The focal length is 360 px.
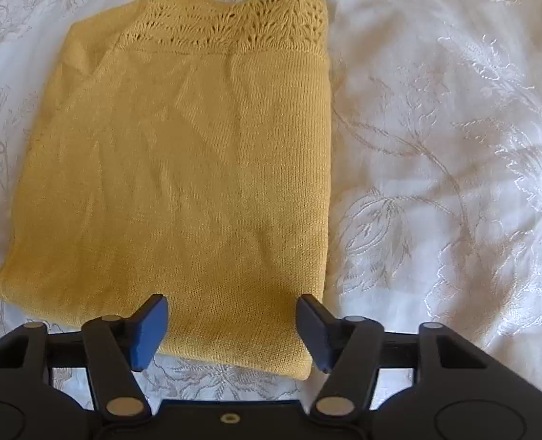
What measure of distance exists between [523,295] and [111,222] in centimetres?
22.7

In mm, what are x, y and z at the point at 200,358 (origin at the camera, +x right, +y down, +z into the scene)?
(-34, 70, 166)

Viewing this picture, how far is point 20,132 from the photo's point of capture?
24.1cm

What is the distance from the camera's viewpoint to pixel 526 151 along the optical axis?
0.159 m

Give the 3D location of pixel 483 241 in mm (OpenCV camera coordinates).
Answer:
(107, 11, 154)

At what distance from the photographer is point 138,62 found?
20.9 centimetres

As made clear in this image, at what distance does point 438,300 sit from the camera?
156 mm

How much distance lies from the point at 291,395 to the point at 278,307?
4.7cm

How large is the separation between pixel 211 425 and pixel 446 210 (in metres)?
0.153

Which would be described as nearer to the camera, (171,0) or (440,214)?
(440,214)

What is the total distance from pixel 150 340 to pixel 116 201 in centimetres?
11.2

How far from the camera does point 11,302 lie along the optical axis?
0.597 ft

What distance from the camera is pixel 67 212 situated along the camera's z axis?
0.193 metres

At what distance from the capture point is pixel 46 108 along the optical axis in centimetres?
21.3

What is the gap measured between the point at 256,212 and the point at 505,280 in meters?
0.132

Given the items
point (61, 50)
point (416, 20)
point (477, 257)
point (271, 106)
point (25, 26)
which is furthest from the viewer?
point (25, 26)

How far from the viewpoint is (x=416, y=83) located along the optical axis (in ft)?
0.613

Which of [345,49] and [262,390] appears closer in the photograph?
[262,390]

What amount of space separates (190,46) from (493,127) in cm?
18.9

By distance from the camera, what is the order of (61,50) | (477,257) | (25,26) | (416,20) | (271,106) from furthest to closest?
(25,26)
(61,50)
(416,20)
(271,106)
(477,257)

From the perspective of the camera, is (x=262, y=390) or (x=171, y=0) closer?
(x=262, y=390)

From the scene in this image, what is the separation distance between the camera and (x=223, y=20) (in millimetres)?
205

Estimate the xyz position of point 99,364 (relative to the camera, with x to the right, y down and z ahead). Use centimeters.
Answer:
(-3.7, 3.2, 6.7)
